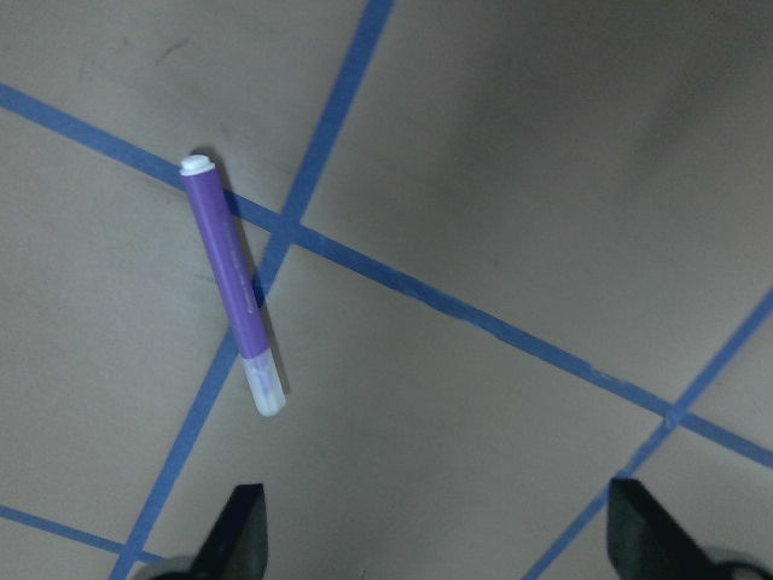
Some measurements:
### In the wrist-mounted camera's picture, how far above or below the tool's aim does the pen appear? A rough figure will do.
4 cm up.

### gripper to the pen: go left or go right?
Left.

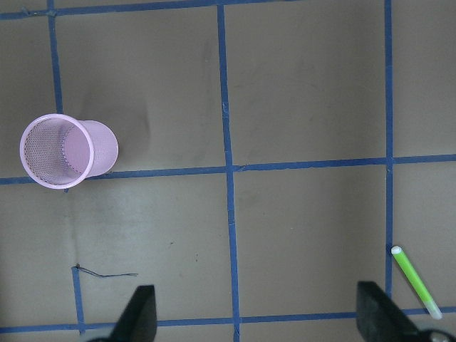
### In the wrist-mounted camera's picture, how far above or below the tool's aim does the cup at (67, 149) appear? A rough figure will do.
5 cm up.

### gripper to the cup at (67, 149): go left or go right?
Left.

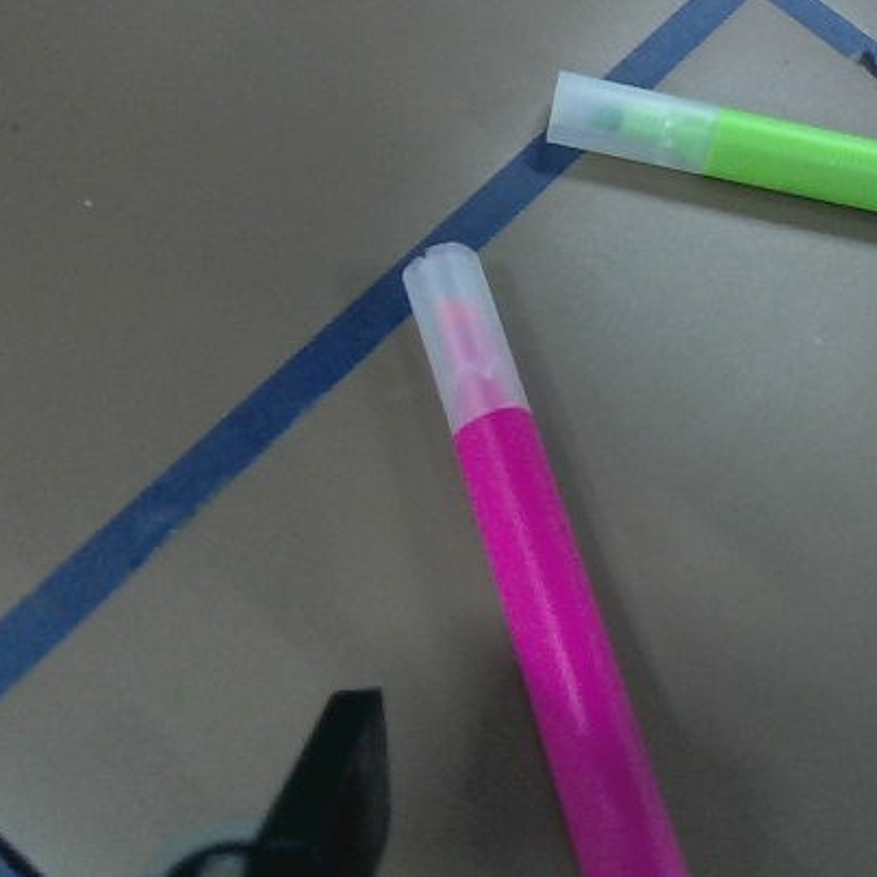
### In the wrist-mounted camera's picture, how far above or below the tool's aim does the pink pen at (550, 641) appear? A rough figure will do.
1 cm up.

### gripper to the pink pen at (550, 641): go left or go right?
Left.

